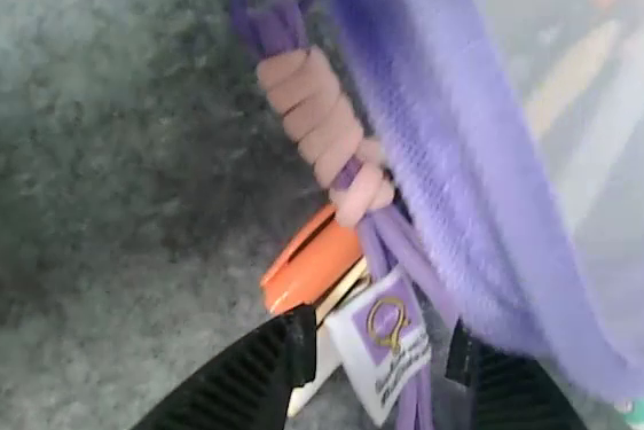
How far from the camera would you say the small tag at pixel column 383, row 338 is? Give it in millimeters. Approx. 130 mm.
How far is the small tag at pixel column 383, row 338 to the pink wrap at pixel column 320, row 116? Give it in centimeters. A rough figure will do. Approx. 6 cm.
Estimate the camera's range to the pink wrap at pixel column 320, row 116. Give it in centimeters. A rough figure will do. Approx. 13 cm.
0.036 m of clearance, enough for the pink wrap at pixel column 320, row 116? Yes.
